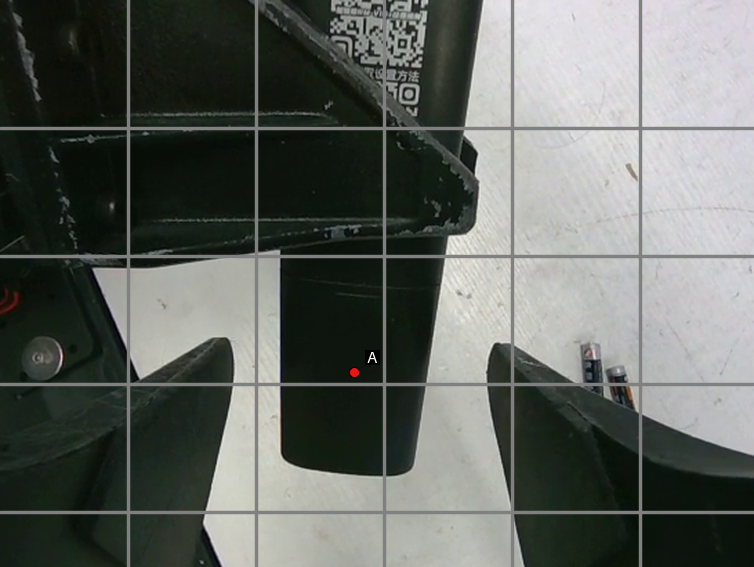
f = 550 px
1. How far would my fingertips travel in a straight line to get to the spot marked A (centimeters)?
I'd put it at 0.9 centimetres.
